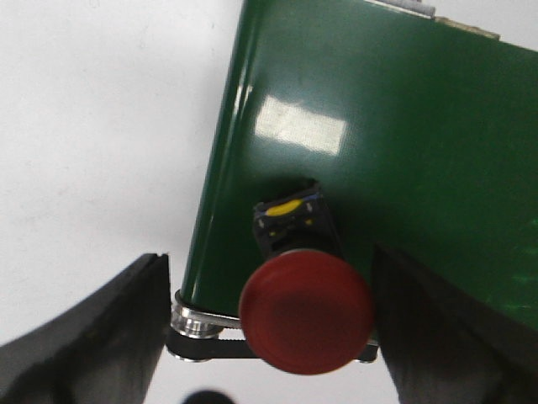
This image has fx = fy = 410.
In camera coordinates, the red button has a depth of 5 inches.
